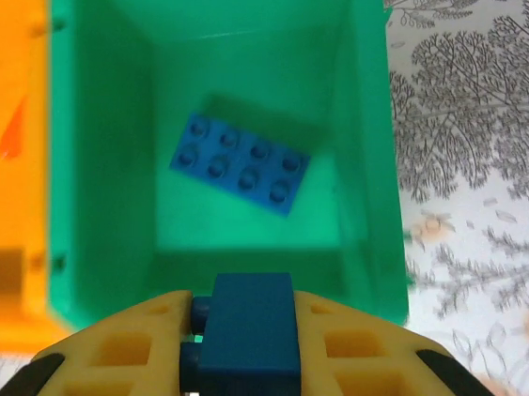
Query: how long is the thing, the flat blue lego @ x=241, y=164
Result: Approximately 0.062 meters
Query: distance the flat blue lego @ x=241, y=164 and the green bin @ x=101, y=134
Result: Approximately 0.065 meters
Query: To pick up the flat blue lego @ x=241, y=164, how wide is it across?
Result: Approximately 0.030 meters
